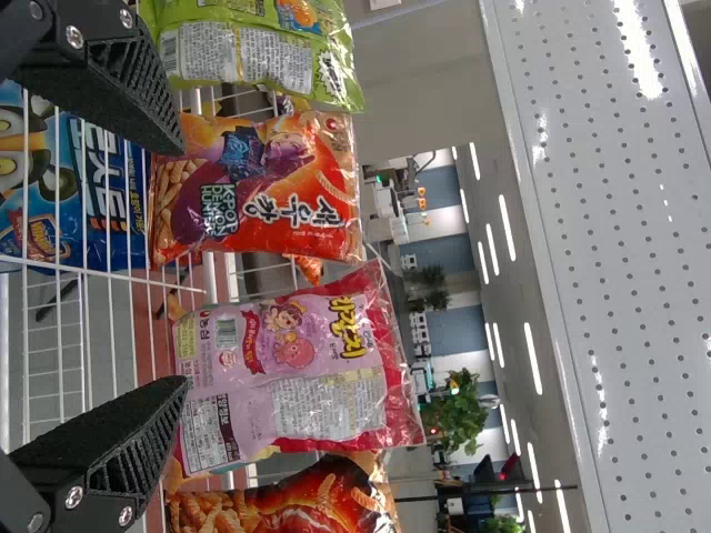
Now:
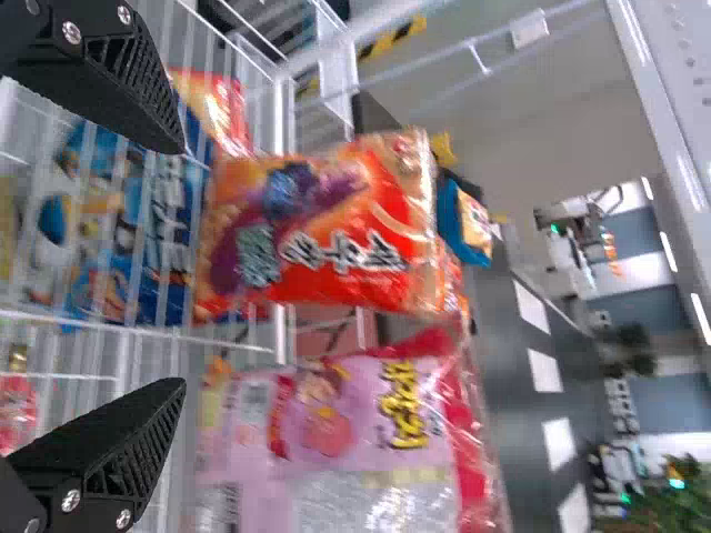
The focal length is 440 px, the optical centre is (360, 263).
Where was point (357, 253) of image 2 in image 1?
[308, 213]
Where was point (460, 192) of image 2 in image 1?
hidden
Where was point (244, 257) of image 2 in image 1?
[209, 211]
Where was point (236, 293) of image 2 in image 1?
[197, 242]
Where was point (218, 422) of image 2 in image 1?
[197, 350]
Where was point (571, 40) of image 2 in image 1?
[419, 15]
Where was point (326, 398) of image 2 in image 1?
[289, 326]
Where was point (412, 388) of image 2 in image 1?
[352, 316]
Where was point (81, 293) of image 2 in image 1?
[3, 236]
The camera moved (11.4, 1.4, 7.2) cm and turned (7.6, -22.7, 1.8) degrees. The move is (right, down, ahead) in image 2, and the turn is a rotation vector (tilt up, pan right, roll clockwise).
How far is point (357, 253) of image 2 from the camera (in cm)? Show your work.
In image 1: (308, 213)
Lens distortion: small
Corrected for the turn = (308, 213) rotated by (-7.6, 22.7, -1.8) degrees = (485, 271)
Disparity in x = 485 - 357 = 128 px
Pixels from centre = 485 - 360 = 125 px
Depth = (focal length * move right - pixels from centre * move ahead) / disparity = (440 * 11.4 - 125 * 7.2) / 128 = (5016 - 900) / 128 = 4116 / 128 = 32.2 cm
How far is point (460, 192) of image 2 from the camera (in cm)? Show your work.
In image 1: hidden, so can't triangulate
Estimated depth ≈ 143.7 cm
